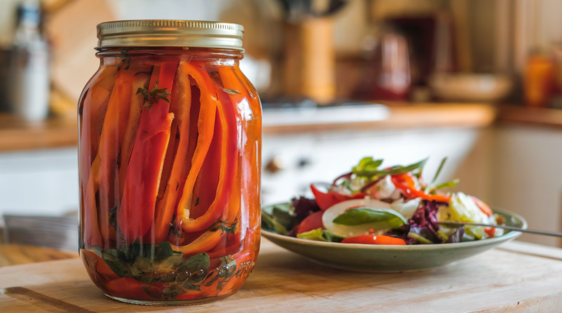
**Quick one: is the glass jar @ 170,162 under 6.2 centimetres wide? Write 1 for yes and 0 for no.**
0

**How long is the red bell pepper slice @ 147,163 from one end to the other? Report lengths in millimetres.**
112 millimetres

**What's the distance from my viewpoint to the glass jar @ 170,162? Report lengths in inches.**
22.1 inches

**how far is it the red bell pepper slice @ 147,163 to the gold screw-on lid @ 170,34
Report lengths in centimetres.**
8.0 centimetres

